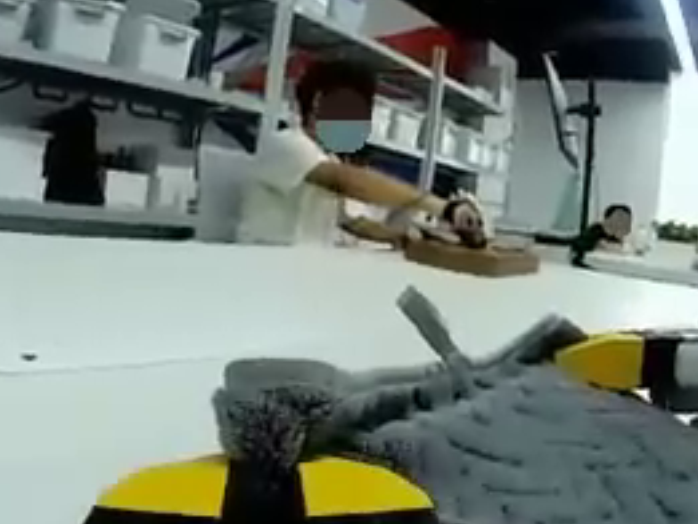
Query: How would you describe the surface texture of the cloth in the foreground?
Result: It looks soft and fuzzy, with wrinkles and ridges across it.
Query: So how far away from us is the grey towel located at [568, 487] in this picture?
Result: 17cm
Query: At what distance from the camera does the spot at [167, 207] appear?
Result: 261cm
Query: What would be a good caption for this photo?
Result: A gripper holds a cloth over a white table while a person across from it reaches into a shallow box.
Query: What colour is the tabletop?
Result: The tabletop is white.
